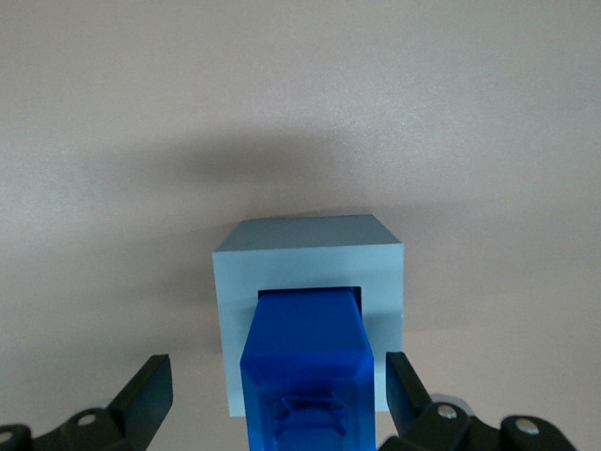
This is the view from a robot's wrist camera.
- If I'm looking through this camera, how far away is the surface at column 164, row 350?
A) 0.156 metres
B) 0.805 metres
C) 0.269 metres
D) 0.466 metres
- C
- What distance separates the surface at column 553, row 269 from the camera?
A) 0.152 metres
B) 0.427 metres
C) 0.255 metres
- C
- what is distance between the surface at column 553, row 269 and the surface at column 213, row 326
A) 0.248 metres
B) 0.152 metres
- A
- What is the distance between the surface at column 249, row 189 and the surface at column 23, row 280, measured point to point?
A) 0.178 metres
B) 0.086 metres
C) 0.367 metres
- A
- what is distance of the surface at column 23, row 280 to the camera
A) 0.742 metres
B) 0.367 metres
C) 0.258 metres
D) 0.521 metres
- C
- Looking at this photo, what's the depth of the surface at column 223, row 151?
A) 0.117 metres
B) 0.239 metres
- B
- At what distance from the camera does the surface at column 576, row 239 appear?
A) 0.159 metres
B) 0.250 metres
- B
